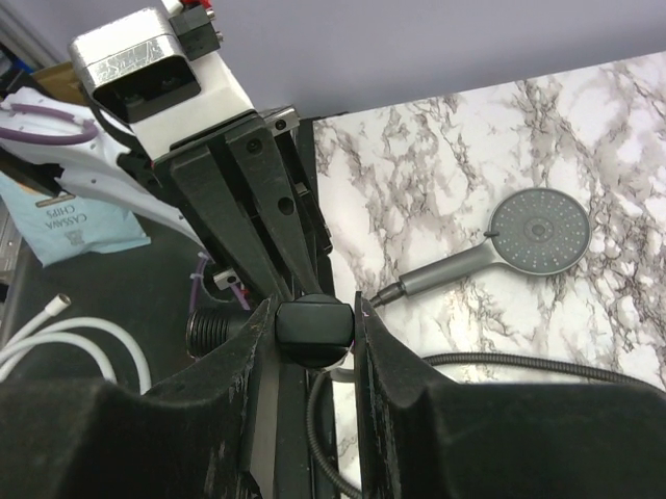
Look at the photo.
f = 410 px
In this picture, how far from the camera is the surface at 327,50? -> Maybe 0.608 m.
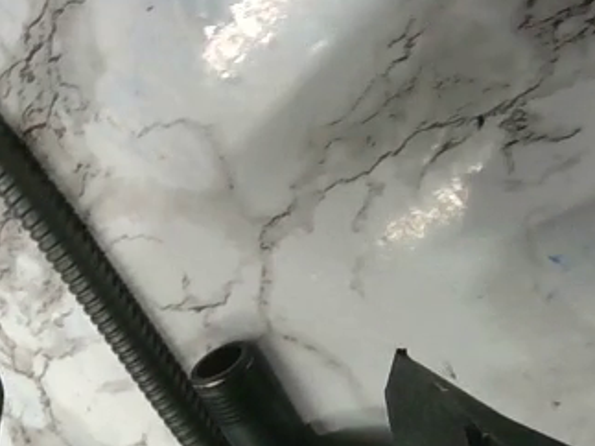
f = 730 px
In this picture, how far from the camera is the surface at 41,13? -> Maybe 0.179 m.
